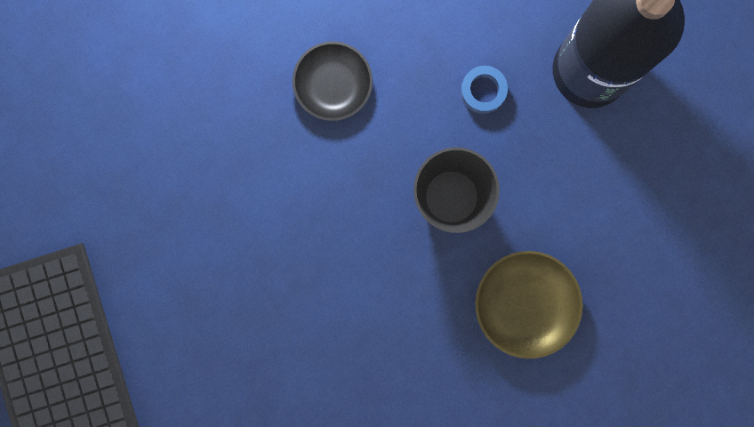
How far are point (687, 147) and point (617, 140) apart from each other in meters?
0.079

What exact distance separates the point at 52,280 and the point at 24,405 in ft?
0.453

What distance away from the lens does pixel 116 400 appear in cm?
126.7

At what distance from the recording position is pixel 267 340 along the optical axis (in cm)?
128.9

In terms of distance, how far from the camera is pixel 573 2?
4.322 feet

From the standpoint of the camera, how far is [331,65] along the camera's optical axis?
1.308m

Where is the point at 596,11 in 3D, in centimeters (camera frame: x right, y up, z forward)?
(20.2, 18.7, 107.3)

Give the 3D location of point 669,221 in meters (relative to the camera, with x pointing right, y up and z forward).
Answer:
(0.327, -0.009, 1.299)

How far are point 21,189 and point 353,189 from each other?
371mm

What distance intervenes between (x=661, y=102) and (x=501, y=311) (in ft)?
0.974

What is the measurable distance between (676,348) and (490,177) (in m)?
0.288

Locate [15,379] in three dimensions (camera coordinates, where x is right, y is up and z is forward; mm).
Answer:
(-395, -181, 1272)

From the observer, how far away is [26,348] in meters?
1.271

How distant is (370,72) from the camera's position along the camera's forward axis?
4.243 ft

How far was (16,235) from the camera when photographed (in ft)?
4.258

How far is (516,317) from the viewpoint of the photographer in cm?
128.7

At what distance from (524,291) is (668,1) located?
0.403 metres

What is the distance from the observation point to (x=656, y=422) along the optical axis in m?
1.282
